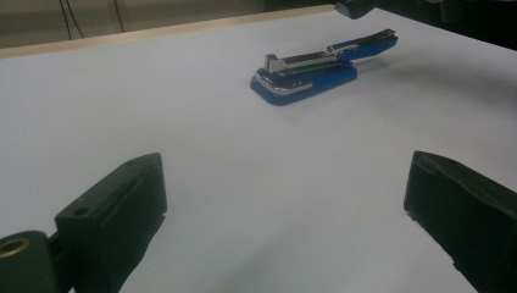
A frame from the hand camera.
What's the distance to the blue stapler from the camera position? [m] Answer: approx. 0.277 meters
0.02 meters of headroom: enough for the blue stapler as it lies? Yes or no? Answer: no
